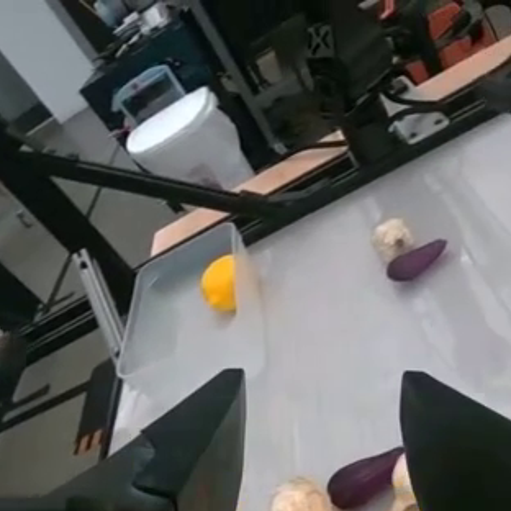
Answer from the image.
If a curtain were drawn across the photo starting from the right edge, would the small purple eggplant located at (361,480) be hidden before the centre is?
yes
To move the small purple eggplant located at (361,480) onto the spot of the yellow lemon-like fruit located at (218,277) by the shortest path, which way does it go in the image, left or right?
left
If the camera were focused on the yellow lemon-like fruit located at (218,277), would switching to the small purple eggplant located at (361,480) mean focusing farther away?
no
